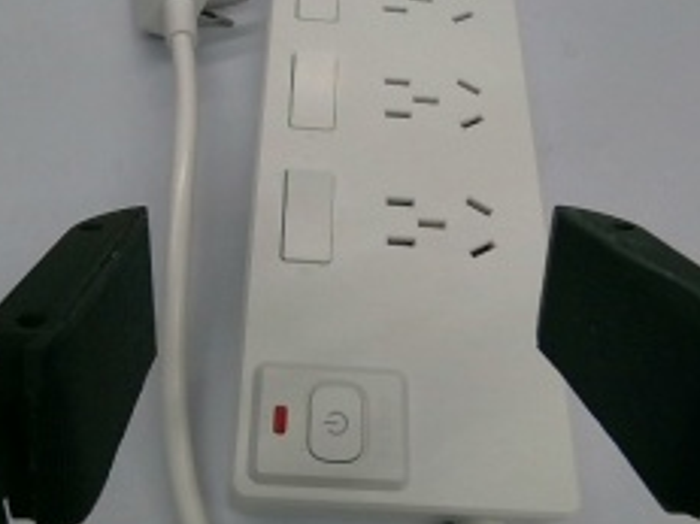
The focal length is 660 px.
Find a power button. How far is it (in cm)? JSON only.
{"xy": [334, 419], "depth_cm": 16.0}
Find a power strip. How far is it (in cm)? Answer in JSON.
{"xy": [407, 204], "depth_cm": 19.0}
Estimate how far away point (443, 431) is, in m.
0.163
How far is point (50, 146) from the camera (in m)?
0.217
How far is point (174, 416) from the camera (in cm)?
17.0
